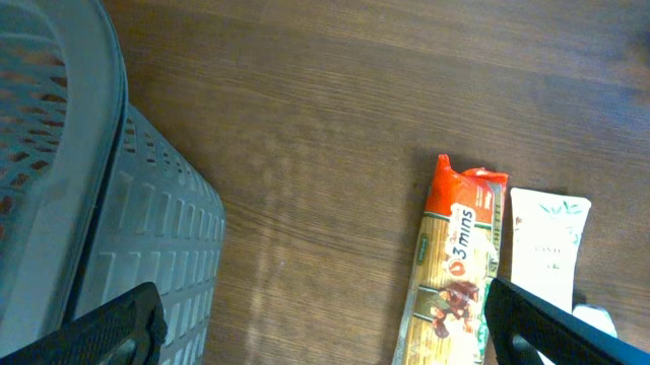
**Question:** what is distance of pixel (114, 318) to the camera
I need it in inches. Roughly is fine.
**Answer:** ~3 inches

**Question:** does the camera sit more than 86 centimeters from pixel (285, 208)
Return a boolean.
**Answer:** false

